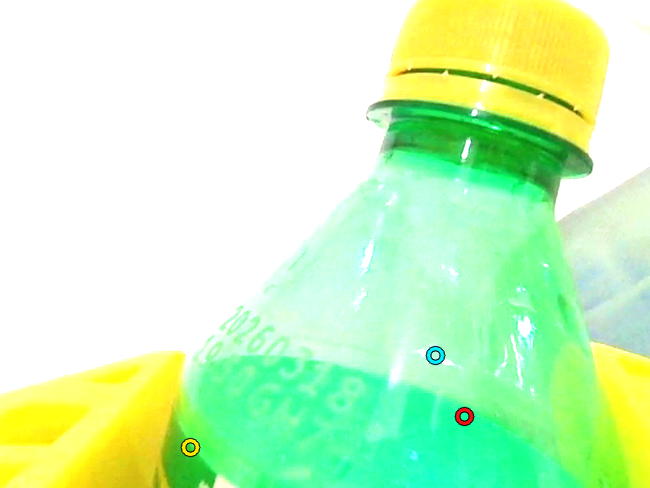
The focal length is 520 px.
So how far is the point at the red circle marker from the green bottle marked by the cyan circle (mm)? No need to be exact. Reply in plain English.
The distance from the point at the red circle marker to the green bottle marked by the cyan circle is 8 millimetres.

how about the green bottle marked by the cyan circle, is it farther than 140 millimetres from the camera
no

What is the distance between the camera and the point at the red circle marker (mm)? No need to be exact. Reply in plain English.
From the lens, the point at the red circle marker is about 61 millimetres away.

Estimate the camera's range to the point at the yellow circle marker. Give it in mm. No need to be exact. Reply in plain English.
The point at the yellow circle marker sits 69 millimetres from the camera.

